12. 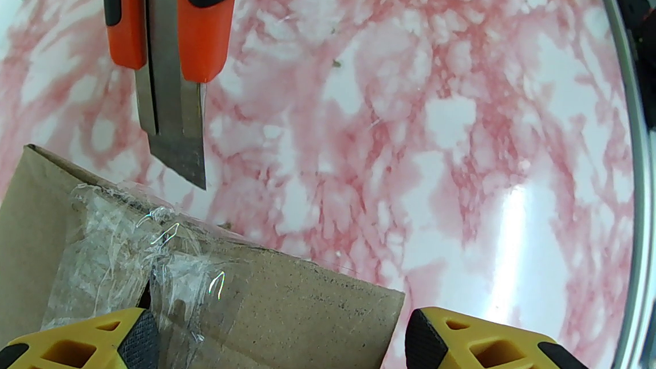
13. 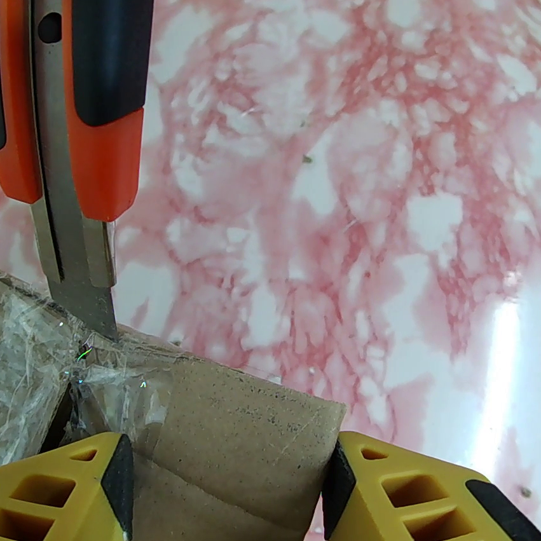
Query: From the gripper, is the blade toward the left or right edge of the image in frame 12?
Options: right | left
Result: left
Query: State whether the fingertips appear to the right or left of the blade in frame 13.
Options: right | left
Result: right
